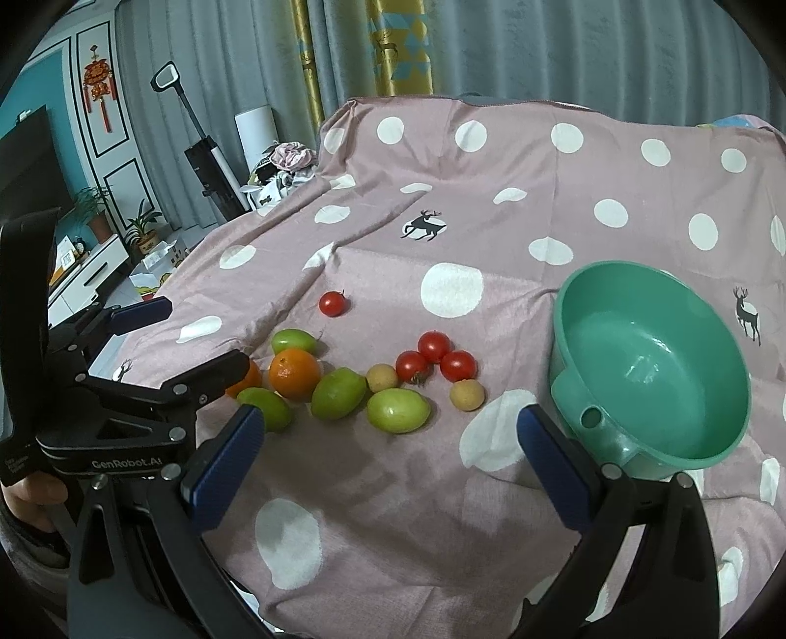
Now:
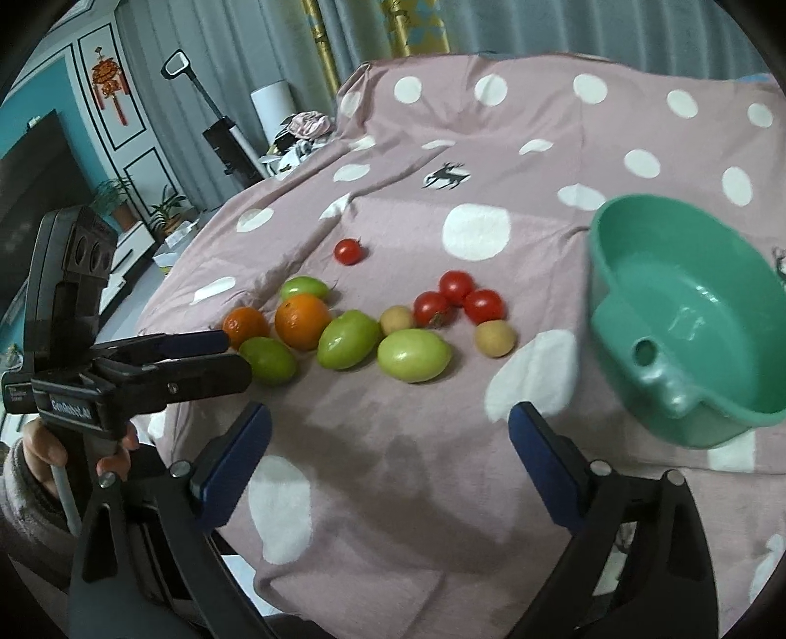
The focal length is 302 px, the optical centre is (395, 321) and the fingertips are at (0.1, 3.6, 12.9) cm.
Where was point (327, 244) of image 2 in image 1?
[312, 293]
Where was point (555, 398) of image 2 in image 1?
[517, 450]
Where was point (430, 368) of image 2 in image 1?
[412, 422]
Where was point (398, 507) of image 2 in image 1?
[392, 537]
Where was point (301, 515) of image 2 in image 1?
[312, 549]
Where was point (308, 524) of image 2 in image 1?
[319, 555]
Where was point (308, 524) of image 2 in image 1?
[318, 555]
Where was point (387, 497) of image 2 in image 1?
[383, 530]
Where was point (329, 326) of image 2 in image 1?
[321, 382]
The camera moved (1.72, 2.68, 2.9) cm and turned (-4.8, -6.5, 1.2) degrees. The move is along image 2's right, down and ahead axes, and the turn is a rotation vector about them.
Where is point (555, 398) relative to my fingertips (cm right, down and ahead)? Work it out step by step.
Same point in image 1: (517, 450)
Lens distortion: too large to triangulate
Depth by eye ~ 13.6 cm
Right of the camera ~ 8.2 cm
Down from the camera ~ 4.0 cm
Offset = (right, down, depth) - fingertips = (8.2, 4.0, 13.6) - (0.1, 3.6, 12.9) = (8.1, 0.4, 0.7) cm
Between the fingers? no
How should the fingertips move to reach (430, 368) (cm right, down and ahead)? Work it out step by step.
Same point in image 1: (412, 422)
Lens distortion: too large to triangulate
Depth by eye ~ 18.5 cm
Right of the camera = (x - centre x) * depth / focal length = (430 - 395) * 18.5 / 302 = 2.1 cm
Down from the camera = (y - centre y) * depth / focal length = (368 - 321) * 18.5 / 302 = 2.9 cm
Offset = (right, down, depth) - fingertips = (2.1, 2.9, 18.5) - (0.1, 3.6, 12.9) = (2.0, -0.7, 5.6) cm
Between the fingers? no
